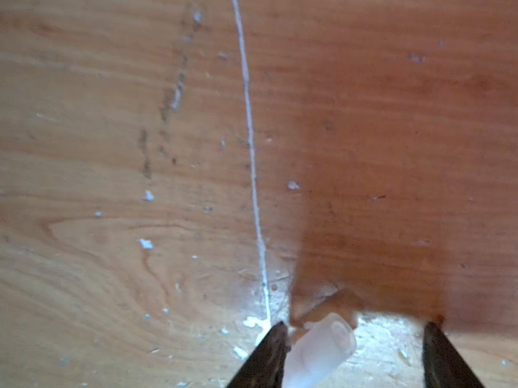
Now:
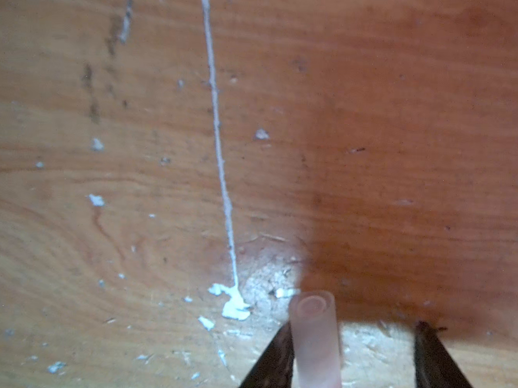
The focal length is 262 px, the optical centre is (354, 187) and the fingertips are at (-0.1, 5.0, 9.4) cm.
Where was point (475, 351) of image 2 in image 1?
[492, 379]
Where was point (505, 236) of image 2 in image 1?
[516, 272]
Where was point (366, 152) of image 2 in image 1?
[386, 199]
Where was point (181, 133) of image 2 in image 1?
[222, 185]
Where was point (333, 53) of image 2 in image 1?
[356, 115]
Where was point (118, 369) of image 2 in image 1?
out of view
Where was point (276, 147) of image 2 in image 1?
[306, 196]
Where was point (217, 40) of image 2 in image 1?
[255, 107]
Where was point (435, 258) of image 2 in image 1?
[451, 293]
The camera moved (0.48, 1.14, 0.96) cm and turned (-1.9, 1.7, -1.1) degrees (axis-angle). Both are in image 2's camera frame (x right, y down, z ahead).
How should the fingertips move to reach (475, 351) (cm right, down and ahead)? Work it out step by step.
Same point in image 1: (492, 379)
Lens distortion: small, but non-square pixels can throw off triangulation
Depth by eye ≈ 9.7 cm
Right of the camera ≈ 4.5 cm
Down from the camera ≈ 5.7 cm
From the fingertips = (right, down, depth) − fingertips = (4.5, 5.7, 9.7) − (-0.1, 5.0, 9.4) = (4.6, 0.7, 0.3) cm
Between the fingers? maybe
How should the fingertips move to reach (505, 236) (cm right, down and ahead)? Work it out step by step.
Same point in image 1: (516, 272)
Lens distortion: small, but non-square pixels can throw off triangulation
Depth by eye ≈ 8.7 cm
Right of the camera = (x − centre x) × depth ÷ focal length = (505 − 354) × 8.7 ÷ 262 = 5.0 cm
Down from the camera = (y − centre y) × depth ÷ focal length = (236 − 187) × 8.7 ÷ 262 = 1.6 cm
From the fingertips = (right, down, depth) − fingertips = (5.0, 1.6, 8.7) − (-0.1, 5.0, 9.4) = (5.1, -3.4, -0.7) cm
Between the fingers? no
